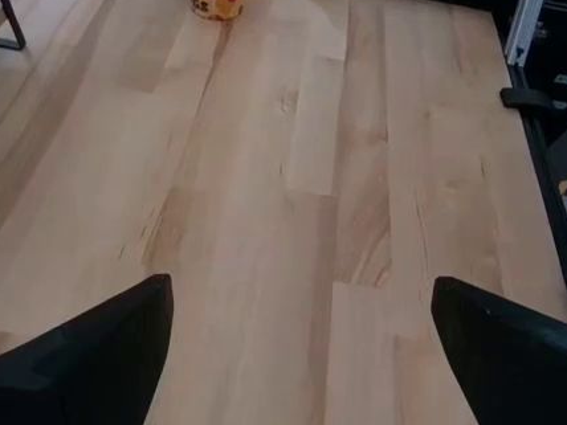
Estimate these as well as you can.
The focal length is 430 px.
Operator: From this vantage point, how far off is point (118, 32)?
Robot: Around 45.4 cm.
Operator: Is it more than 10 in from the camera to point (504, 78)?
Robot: yes
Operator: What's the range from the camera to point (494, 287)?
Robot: It's about 35.0 cm away.
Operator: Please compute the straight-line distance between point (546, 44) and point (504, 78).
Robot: 17.5 cm
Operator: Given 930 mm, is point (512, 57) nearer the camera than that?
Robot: yes
